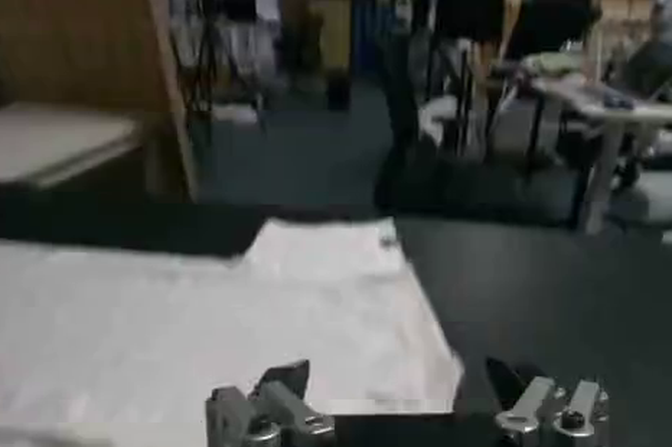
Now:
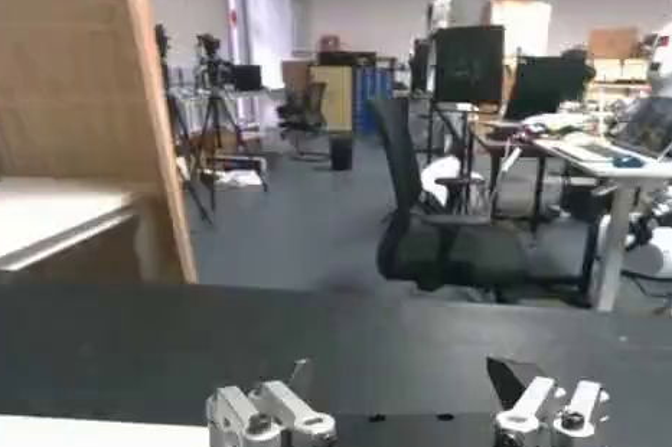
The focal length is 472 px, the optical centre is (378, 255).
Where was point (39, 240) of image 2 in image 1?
[59, 161]
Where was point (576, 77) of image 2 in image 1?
[579, 16]
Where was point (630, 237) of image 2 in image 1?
[617, 178]
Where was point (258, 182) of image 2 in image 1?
[255, 118]
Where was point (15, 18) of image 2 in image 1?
out of view
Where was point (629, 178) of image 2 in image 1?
[617, 120]
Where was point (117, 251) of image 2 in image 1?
[128, 179]
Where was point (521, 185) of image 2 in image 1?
[518, 129]
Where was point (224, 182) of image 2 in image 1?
[219, 117]
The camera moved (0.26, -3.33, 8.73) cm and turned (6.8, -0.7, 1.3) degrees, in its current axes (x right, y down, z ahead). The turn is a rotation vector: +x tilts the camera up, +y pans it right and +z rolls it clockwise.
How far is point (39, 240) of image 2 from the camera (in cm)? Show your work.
Match in image 1: (59, 161)
Lens distortion: small
With the camera's turn undone = (59, 161) rotated by (-6.8, 0.7, -1.3) degrees = (71, 226)
Parallax in x = 71 − 39 = 32 px
Pixels from centre = 71 − 378 = -307 px
Depth = (focal length × move right − pixels from centre × move ahead) / parallax = (472 × 0.26 − (-307) × 8.73) / 32 = (122.72 − (-2680.11)) / 32 = 2802.83 / 32 = 87.6 cm
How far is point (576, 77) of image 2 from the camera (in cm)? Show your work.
Match in image 1: (579, 16)
Lens distortion: small
With the camera's turn undone = (579, 16) rotated by (-6.8, 0.7, -1.3) degrees = (571, 77)
Parallax in x = 571 − 576 = -5 px, too small to triangulate
Estimated depth ≈ 374.6 cm
